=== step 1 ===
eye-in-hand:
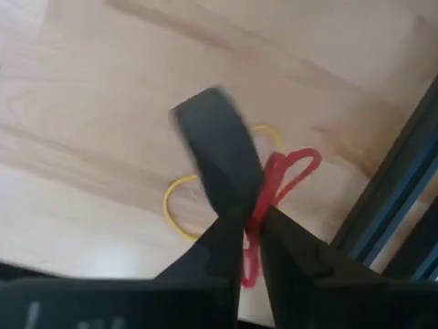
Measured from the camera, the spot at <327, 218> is twenty centimetres away.
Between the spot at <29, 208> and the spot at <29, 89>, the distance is seven centimetres.
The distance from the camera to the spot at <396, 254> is twenty-one centimetres.
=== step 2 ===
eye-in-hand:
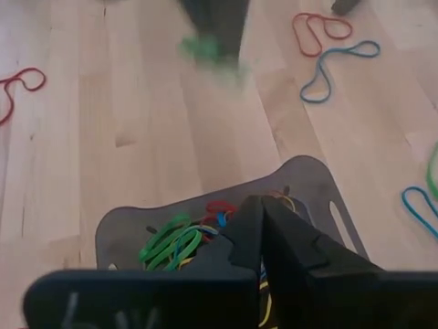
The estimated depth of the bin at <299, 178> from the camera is twenty-six centimetres.
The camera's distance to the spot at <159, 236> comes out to twenty-nine centimetres.
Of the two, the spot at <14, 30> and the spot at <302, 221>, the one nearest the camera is the spot at <302, 221>.
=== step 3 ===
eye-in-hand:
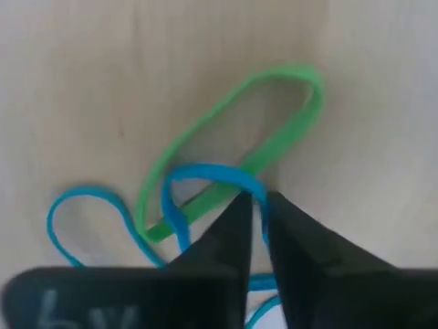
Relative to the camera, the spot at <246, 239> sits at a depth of seven centimetres.
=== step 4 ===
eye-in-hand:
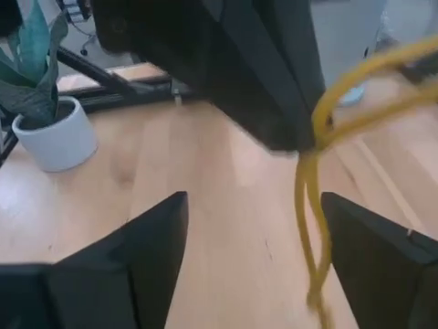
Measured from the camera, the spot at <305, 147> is eight centimetres away.
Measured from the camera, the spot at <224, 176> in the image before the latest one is eight centimetres away.
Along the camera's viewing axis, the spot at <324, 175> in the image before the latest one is eight centimetres out.
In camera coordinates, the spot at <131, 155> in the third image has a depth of eight centimetres.
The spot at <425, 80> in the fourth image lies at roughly forty-nine centimetres from the camera.
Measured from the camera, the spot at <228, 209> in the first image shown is nine centimetres away.
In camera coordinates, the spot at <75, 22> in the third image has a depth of six centimetres.
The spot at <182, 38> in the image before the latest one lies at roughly seven centimetres from the camera.
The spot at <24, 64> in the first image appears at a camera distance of fifteen centimetres.
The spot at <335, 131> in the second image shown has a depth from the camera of thirty-three centimetres.
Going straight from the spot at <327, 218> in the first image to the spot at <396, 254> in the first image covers six centimetres.
